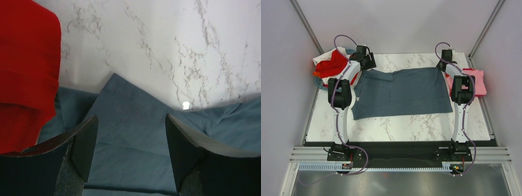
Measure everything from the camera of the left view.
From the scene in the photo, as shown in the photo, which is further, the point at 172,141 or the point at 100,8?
the point at 100,8

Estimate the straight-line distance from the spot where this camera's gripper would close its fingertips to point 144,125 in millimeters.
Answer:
57

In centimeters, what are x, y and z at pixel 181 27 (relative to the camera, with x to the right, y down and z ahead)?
(6.9, -10.0, 22.2)

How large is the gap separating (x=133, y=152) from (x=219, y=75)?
0.179 metres

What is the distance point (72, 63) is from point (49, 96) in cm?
7.5

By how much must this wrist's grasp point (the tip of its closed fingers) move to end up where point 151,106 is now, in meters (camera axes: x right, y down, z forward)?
(0.026, -0.009, 0.062)

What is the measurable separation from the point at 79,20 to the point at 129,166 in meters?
0.200

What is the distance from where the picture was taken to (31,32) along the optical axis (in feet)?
0.336

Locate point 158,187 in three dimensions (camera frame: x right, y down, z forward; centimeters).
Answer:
(4.0, 13.9, 24.7)

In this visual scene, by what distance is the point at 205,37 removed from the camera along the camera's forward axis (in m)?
0.235

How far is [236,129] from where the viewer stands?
276 mm

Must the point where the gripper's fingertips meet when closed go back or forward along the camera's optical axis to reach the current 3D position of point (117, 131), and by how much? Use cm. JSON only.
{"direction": "forward", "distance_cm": 4.5}

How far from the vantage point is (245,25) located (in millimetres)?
251

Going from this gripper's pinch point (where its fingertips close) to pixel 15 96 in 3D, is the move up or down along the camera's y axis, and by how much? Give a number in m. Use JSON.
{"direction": "up", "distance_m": 0.020}

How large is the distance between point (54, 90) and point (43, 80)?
0.050 ft

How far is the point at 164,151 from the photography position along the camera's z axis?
227 millimetres

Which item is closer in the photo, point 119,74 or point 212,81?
point 119,74

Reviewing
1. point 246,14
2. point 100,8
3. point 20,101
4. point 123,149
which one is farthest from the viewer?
point 246,14

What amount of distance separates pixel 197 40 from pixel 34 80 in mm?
216

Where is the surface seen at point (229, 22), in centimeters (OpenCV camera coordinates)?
(14.9, -11.7, 24.3)

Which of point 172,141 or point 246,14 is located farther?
point 246,14

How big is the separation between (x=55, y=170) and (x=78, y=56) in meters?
0.152

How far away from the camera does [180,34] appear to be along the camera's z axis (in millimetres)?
224

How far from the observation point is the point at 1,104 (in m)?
0.104

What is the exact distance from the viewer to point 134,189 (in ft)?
0.772

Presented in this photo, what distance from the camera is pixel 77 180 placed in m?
0.093

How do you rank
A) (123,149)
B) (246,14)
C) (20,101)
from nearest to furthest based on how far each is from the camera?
(20,101) < (123,149) < (246,14)
